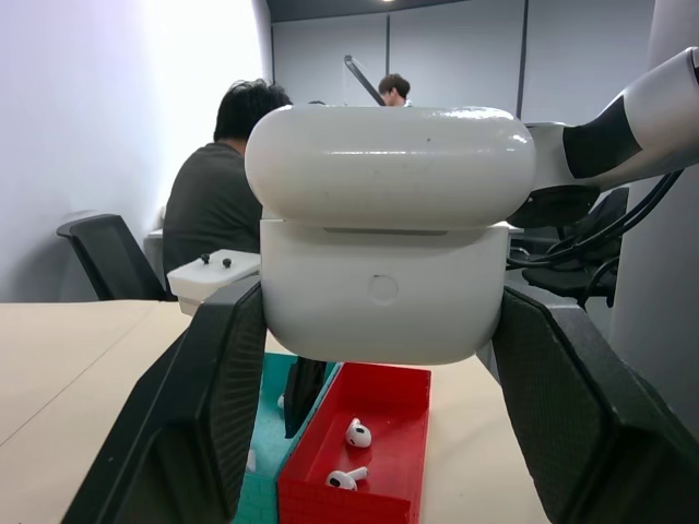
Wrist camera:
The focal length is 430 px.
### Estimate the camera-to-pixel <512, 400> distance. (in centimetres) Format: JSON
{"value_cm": 8.4}

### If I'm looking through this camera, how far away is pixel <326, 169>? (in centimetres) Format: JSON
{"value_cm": 7.6}

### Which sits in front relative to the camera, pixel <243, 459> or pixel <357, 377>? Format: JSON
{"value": "pixel <243, 459>"}

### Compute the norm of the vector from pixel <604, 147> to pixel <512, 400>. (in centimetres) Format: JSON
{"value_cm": 28.1}

